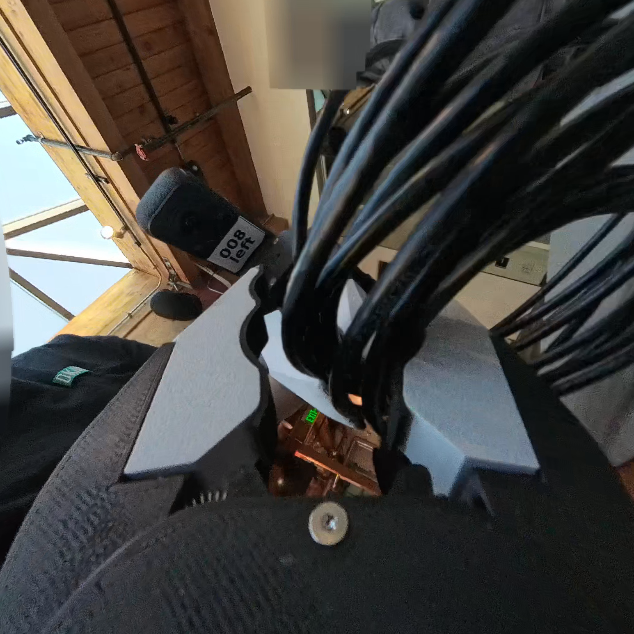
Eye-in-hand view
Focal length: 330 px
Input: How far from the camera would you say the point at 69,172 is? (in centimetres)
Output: 270.1 centimetres
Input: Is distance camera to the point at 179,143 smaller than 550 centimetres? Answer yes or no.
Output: yes
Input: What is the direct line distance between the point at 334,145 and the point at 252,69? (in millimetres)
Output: 1976 millimetres
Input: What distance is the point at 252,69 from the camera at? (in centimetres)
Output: 262.1 centimetres
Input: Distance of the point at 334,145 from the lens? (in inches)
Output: 51.5 inches
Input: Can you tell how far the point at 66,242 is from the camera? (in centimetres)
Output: 323.7 centimetres
